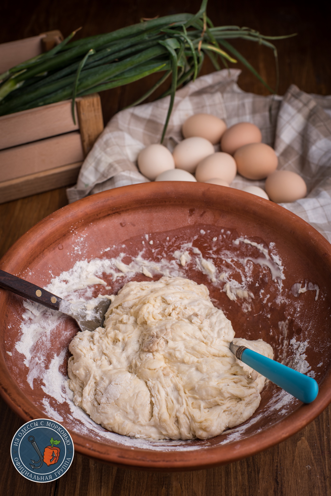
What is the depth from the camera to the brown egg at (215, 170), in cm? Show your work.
Edges: (195, 169), (236, 169)
Real size across the line of sight: about 4.9 cm
Apparent size = 236 - 195 = 41 px
Focal length: about 710 px
Depth = focal length * real size / apparent size = 710 * 4.9 / 41 = 84.9 cm
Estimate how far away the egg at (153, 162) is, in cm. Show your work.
Edges: (139, 170), (170, 152)
Real size across the line of sight: about 4.4 cm
Apparent size = sqrt((170 - 139)^2 + (170 - 152)^2) = 36 px
Depth = focal length * real size / apparent size = 710 * 4.4 / 36 = 86.8 cm
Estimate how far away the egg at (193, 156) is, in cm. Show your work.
Edges: (175, 167), (205, 138)
Real size across the line of sight: about 5.1 cm
Apparent size = sqrt((205 - 175)^2 + (167 - 138)^2) = 42 px
Depth = focal length * real size / apparent size = 710 * 5.1 / 42 = 86.2 cm
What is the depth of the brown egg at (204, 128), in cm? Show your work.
Edges: (183, 123), (224, 132)
Real size across the line of sight: about 5.3 cm
Apparent size = sqrt((224 - 183)^2 + (132 - 123)^2) = 42 px
Depth = focal length * real size / apparent size = 710 * 5.3 / 42 = 89.6 cm
